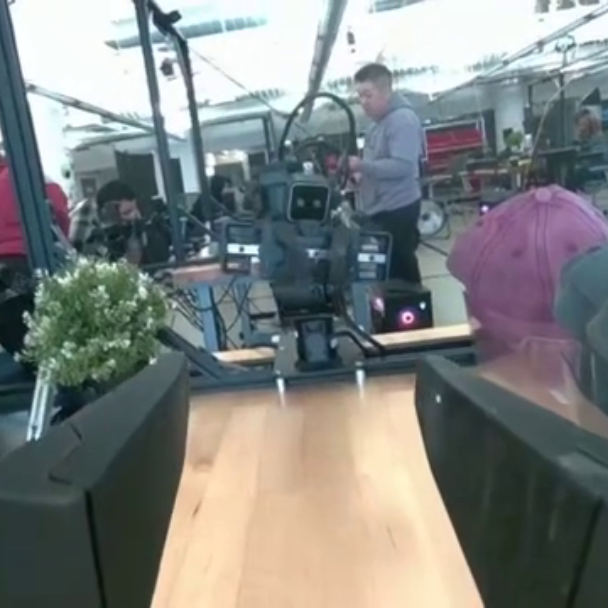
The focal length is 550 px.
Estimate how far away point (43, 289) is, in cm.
66.3
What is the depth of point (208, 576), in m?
0.400
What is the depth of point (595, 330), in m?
0.349
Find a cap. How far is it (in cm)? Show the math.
Pixel: (542, 227)
Endpoints: (491, 336), (556, 186)
Size in pixels = sqrt((556 - 491)**2 + (336 - 186)**2) = 163 px
Actual size ~ 18.7 cm
Depth = focal length * actual size / size in pixels = 550 * 18.7 / 163 = 63.1 cm
